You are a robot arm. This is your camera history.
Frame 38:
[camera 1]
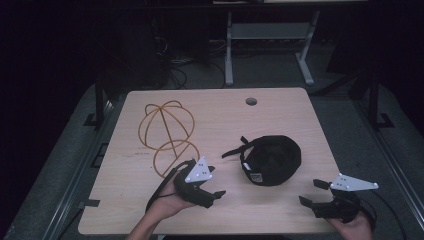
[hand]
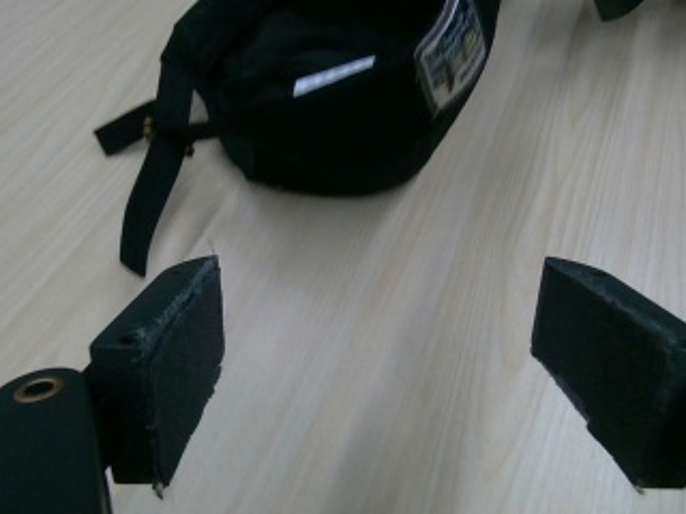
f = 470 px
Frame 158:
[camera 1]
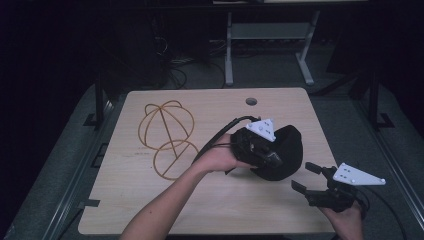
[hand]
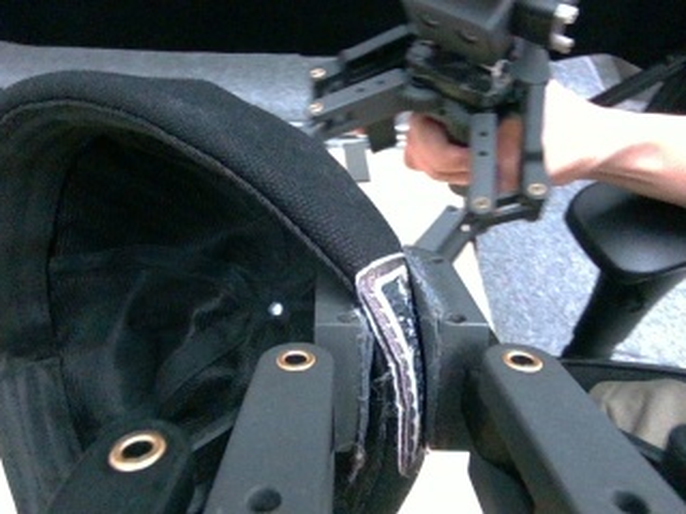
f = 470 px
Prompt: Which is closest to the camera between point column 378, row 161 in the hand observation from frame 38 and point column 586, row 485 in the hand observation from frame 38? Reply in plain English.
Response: Point column 586, row 485 in the hand observation from frame 38, by the look of it.

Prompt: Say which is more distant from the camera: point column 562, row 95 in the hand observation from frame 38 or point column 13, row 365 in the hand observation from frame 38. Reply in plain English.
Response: It's point column 562, row 95 in the hand observation from frame 38.

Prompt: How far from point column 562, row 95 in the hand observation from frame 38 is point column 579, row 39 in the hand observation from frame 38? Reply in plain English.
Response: Estimated: 5.9 cm.

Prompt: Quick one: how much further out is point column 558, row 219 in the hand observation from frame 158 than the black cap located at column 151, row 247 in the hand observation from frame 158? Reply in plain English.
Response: That's about 106.3 cm.

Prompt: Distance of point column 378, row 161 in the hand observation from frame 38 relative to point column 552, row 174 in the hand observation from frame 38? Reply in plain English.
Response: Estimated: 9.5 cm.

